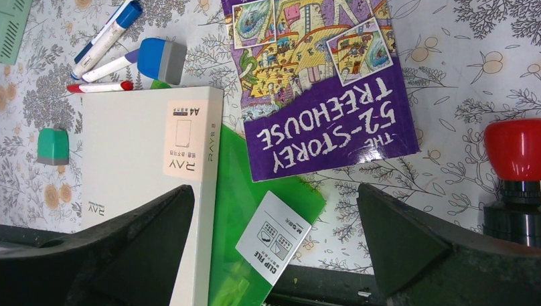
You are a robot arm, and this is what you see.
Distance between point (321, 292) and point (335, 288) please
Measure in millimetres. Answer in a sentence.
The direct distance between point (321, 292) and point (335, 288) works out to 16 millimeters.

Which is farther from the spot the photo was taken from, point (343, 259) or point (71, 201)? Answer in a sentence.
Checking point (343, 259) against point (71, 201), the farther from the camera turns out to be point (71, 201).

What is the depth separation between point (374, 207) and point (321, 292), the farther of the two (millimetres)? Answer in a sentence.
The depth of point (321, 292) exceeds that of point (374, 207) by 155 millimeters.

